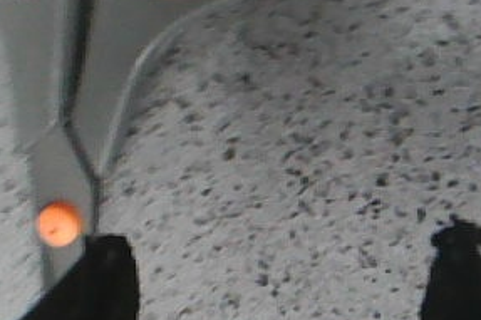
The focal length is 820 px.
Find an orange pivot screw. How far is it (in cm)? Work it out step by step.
Pixel: (59, 225)
Endpoints: (43, 240), (75, 208)
Apparent span = sqrt((75 - 43)**2 + (240 - 208)**2) = 45 px
Real span ~ 1.1 cm
Depth = focal length * real span / apparent span = 820 * 1.1 / 45 = 20.0 cm
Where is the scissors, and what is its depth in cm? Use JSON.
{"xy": [86, 15], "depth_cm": 17.5}
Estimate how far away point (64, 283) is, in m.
0.097
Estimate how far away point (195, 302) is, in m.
0.200
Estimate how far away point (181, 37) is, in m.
0.180
